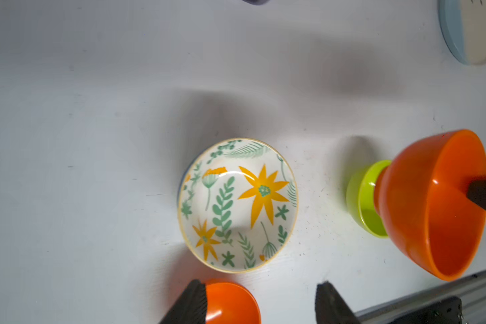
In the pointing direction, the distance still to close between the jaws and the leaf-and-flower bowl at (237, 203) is 153mm.
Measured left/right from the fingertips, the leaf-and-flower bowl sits 30mm to the left.
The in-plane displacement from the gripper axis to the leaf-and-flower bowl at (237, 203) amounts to 30mm to the left and 70mm down.
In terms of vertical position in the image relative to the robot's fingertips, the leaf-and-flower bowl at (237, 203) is further up.
